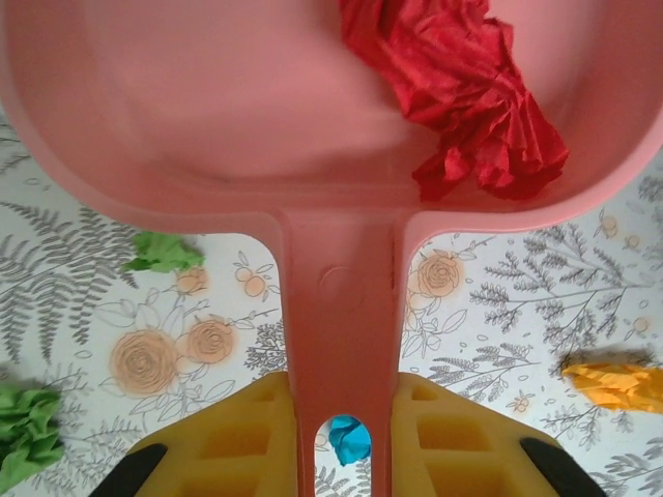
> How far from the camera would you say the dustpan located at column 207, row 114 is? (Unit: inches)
4.3 inches.
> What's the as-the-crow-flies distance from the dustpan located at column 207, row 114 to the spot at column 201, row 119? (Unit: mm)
2 millimetres.
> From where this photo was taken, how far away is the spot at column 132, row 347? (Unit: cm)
24.2 centimetres.
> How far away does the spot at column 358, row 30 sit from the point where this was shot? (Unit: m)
0.102 metres.
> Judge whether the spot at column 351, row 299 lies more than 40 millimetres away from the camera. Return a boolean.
True
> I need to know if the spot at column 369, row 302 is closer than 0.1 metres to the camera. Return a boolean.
True
